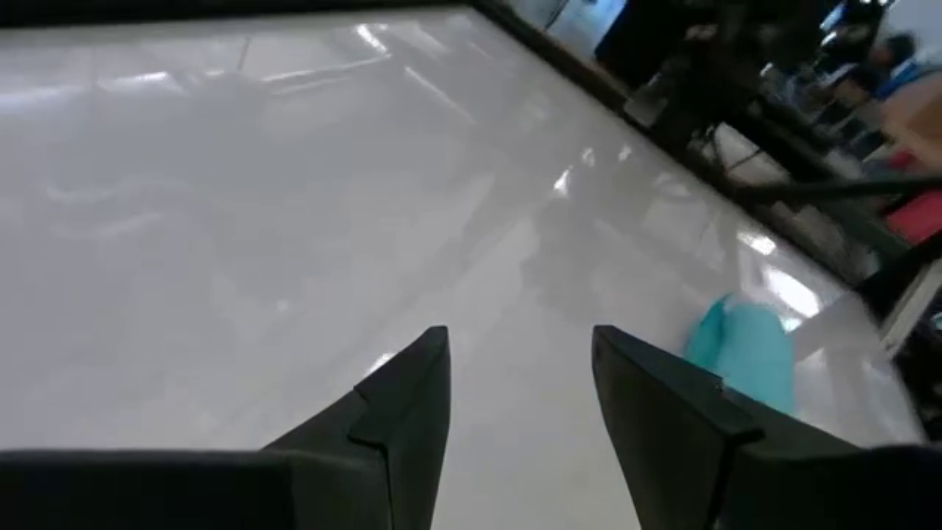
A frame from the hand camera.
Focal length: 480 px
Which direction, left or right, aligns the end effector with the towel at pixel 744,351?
Right, no doubt.

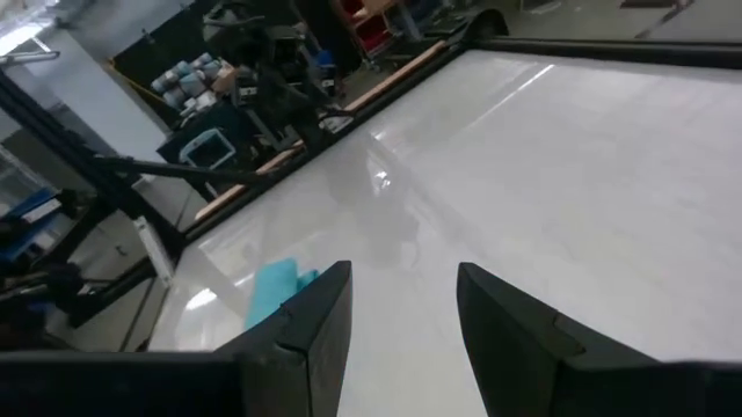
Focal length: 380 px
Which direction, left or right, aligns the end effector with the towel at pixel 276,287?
Left, no doubt.

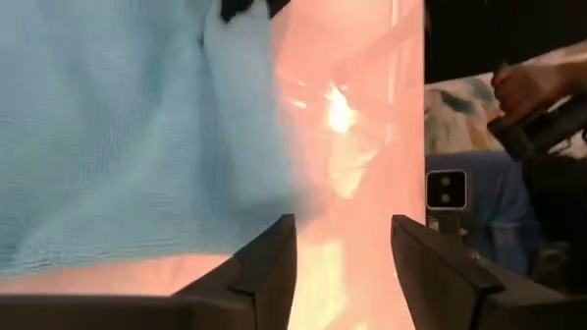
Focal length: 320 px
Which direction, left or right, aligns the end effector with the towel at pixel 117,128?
Left, no doubt.

